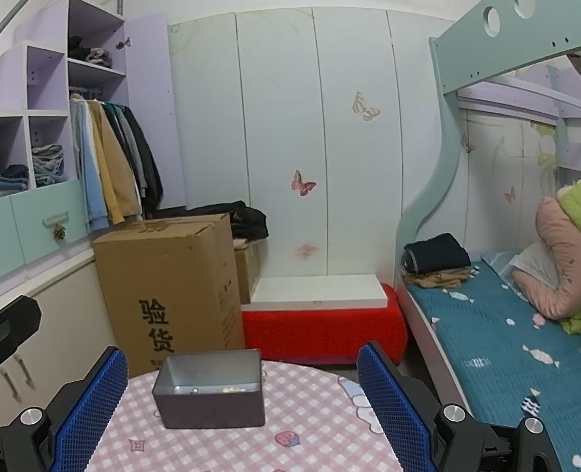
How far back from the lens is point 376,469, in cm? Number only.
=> 29.0
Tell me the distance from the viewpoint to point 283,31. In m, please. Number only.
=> 1.432
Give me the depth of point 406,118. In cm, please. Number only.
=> 150.9
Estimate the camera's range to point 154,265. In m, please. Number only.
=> 0.978
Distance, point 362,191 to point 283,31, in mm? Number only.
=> 948
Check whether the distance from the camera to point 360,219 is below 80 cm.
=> No
